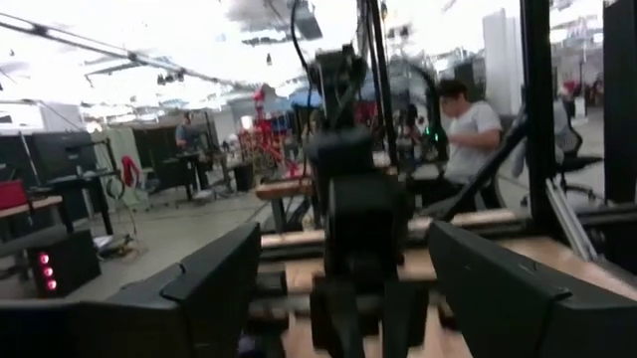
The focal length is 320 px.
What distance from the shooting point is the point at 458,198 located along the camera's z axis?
633 millimetres

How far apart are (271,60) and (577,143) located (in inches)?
162.46

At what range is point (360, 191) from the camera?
22.4 cm

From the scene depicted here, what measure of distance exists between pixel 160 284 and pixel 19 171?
4471 mm

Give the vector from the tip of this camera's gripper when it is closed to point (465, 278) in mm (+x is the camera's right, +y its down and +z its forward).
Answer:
(29, 7, -24)

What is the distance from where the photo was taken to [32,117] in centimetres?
384.4

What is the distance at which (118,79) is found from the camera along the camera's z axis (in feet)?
15.49

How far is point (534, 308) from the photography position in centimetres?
6.2

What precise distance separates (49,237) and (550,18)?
3.83 meters

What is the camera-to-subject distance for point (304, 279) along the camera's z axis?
600mm

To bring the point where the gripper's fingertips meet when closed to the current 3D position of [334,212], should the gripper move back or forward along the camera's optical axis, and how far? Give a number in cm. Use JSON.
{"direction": "forward", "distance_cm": 10.6}

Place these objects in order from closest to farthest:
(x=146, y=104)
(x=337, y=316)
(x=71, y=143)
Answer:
(x=337, y=316) → (x=71, y=143) → (x=146, y=104)

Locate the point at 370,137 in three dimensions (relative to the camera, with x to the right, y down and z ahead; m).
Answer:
(0.042, -0.037, 0.269)

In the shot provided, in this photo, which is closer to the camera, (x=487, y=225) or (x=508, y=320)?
(x=508, y=320)

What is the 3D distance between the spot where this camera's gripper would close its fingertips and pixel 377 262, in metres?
0.13

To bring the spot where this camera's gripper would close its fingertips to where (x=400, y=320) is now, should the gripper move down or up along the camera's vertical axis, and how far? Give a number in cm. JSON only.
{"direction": "down", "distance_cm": 6.6}

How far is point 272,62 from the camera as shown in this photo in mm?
5099

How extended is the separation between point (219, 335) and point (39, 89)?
18.486 ft

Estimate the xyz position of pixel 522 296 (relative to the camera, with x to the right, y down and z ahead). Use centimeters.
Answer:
(4.1, 2.4, 6.6)

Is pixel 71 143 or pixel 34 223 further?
pixel 71 143

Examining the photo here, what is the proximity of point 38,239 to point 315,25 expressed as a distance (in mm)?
4030

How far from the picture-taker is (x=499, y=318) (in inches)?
2.86

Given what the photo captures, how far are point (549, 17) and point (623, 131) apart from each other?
2665 mm

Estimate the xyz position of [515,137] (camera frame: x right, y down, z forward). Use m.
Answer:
(0.364, -0.082, 0.599)

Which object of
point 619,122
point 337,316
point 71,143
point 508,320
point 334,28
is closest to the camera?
point 508,320

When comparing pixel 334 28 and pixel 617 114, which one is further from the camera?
pixel 334 28

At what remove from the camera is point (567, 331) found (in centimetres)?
5.5
